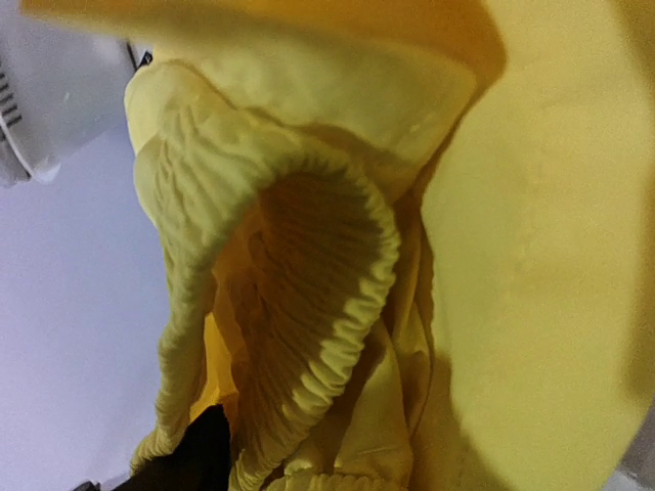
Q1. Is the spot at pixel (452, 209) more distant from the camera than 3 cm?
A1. yes

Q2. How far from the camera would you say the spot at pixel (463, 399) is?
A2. 6.9 cm

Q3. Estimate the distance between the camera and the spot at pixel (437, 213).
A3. 7.3 cm

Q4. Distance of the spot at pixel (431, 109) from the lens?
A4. 6.4 cm

